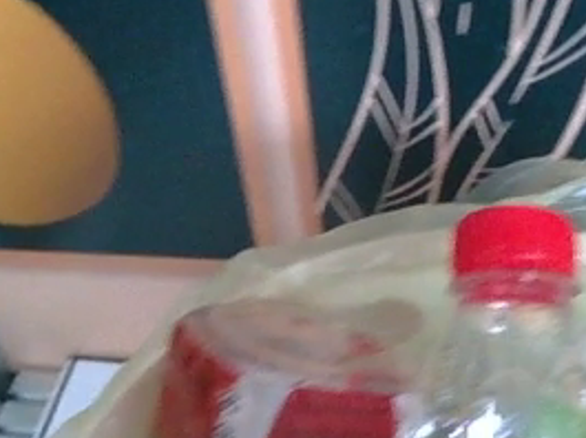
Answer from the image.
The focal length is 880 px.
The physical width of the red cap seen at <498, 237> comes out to 1.6 cm.
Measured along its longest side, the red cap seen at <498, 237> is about 2.9 cm.
